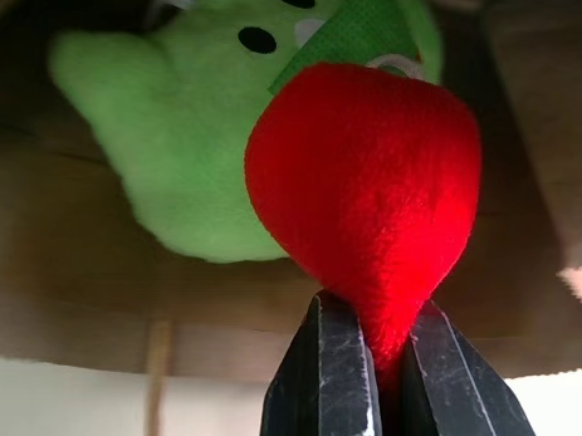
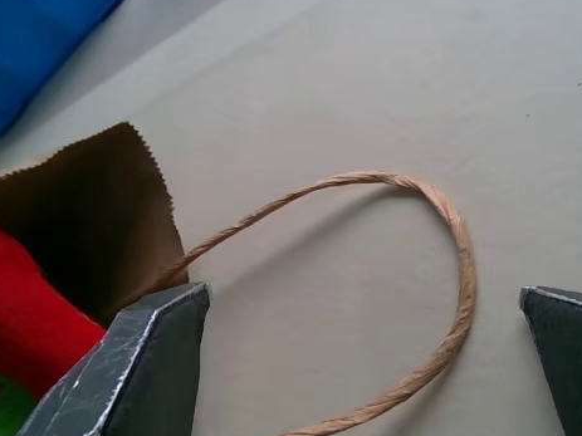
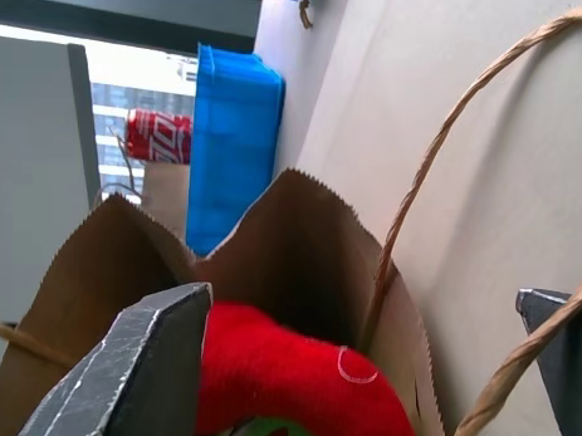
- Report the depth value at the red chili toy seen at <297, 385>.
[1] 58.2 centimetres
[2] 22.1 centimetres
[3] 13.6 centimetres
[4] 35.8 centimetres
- 3
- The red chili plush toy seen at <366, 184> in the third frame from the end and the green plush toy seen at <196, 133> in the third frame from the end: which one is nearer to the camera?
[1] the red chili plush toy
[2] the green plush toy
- 1
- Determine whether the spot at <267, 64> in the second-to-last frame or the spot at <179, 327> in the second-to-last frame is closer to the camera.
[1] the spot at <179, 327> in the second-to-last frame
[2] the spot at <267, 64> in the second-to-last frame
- 1
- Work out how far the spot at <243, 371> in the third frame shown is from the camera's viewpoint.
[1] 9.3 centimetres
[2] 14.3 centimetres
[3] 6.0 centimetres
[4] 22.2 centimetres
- 2
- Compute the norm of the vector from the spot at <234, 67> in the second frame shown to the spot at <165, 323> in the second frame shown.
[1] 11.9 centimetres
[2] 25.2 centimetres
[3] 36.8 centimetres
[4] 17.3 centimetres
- 4
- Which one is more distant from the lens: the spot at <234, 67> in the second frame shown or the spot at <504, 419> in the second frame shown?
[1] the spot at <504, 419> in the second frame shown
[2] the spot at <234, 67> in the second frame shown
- 2
